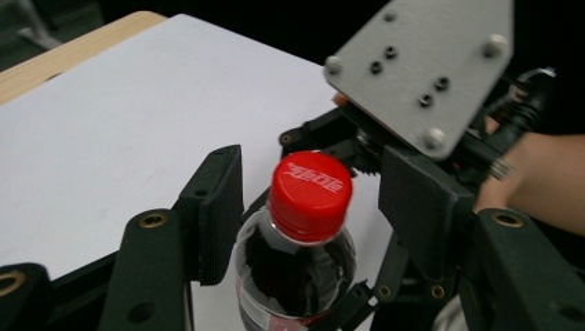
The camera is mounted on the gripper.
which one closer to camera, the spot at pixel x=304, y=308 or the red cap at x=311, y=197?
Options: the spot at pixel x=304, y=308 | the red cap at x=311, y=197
the red cap at x=311, y=197
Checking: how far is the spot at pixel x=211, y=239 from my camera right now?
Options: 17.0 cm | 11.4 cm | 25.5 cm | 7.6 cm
7.6 cm
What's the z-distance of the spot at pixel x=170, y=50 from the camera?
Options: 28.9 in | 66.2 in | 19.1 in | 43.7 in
19.1 in
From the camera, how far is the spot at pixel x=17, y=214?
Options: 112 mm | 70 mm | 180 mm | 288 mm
288 mm
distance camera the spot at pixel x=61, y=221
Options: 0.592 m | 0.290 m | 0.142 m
0.290 m
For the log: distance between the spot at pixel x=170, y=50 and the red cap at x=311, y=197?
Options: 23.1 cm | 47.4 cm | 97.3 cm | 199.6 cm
47.4 cm
